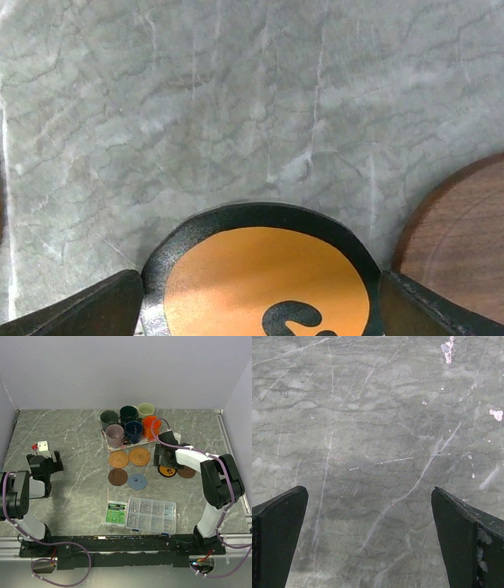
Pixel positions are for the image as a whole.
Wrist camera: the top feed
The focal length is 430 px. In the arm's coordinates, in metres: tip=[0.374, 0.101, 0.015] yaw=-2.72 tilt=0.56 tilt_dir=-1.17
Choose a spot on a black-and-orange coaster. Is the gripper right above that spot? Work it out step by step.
Black-and-orange coaster: pixel (266, 300)
Going straight down, the gripper lands at: (259, 273)
Error right in the image ≈ 0.002 m
Error up in the image ≈ -0.011 m
Image right, in the arm's axes = (cos(yaw), sin(yaw)) = (cos(-2.72), sin(-2.72)) = (-0.912, -0.409)
Image up, in the arm's axes = (-sin(yaw), cos(yaw)) = (0.409, -0.912)
Move = error right × image right + error up × image up = 0.002 × (-0.912, -0.409) + (-0.011) × (0.409, -0.912) = (-0.006, 0.009) m
Goal = tip + move = (0.374, 0.101) + (-0.006, 0.009) = (0.368, 0.110) m
Length of the move = √((-0.006)² + 0.009²) = 0.011 m
Lined up (within 0.02 m)? 0.011 < 0.02, so yes
